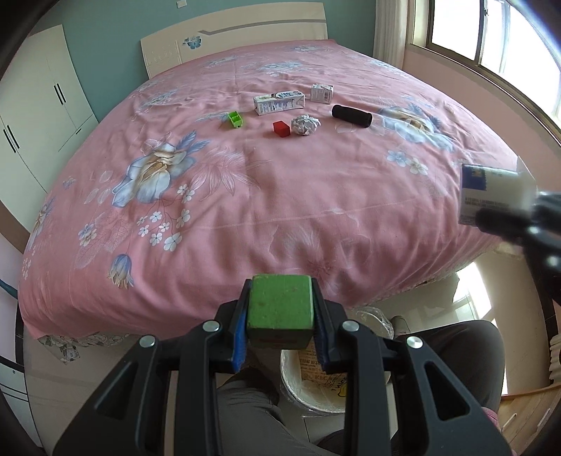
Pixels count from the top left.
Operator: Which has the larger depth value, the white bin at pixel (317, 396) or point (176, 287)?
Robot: The white bin at pixel (317, 396).
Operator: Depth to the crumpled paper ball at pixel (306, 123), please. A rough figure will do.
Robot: ~36 cm.
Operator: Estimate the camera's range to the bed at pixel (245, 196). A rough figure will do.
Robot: ~30 cm.
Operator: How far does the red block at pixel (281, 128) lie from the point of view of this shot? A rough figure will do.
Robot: ~38 cm.
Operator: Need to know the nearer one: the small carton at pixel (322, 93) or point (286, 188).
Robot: Point (286, 188).
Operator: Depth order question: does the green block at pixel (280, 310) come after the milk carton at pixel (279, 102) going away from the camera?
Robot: Nope.
